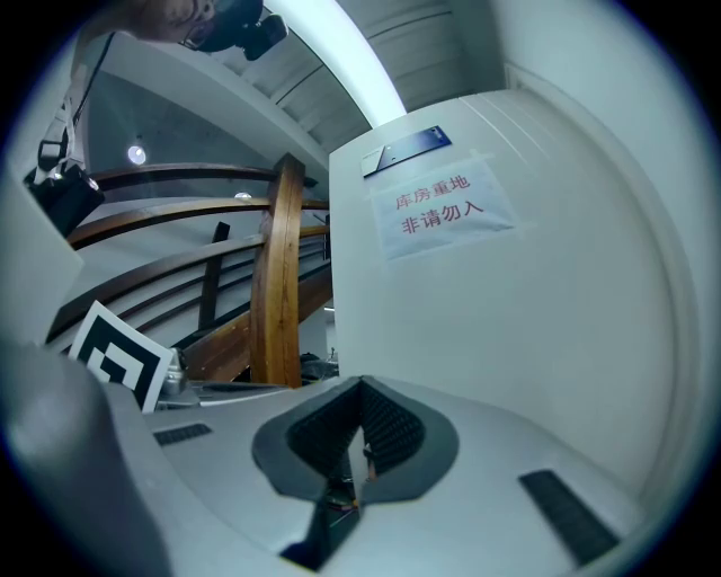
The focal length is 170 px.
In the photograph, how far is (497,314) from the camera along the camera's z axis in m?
0.254

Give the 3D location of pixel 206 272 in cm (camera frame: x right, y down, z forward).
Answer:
(-158.4, -17.6, 137.8)

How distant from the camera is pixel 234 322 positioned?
1.844ft

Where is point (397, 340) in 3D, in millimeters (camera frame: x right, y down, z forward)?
(71, 105, 335)

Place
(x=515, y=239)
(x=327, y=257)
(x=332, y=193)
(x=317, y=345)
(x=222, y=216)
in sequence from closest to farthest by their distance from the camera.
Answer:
(x=515, y=239), (x=332, y=193), (x=222, y=216), (x=317, y=345), (x=327, y=257)

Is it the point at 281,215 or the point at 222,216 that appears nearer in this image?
the point at 281,215

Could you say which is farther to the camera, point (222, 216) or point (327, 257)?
point (327, 257)

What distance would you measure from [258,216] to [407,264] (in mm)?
2385

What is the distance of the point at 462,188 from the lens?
320mm

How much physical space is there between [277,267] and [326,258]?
8.478ft

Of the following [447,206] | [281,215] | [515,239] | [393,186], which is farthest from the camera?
[281,215]

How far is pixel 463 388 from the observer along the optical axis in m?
0.256

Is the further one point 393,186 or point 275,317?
point 275,317

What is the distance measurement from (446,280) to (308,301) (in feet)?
2.549

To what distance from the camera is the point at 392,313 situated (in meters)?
0.351

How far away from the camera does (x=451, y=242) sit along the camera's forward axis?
31.7 cm

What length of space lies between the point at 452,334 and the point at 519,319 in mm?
126

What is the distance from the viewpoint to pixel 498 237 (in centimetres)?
27.2

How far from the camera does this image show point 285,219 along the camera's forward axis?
71.3 centimetres

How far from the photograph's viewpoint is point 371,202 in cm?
43.5

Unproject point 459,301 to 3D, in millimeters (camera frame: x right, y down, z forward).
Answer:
(180, 22, 292)

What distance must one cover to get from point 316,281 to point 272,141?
875mm

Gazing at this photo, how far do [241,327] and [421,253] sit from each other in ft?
2.240
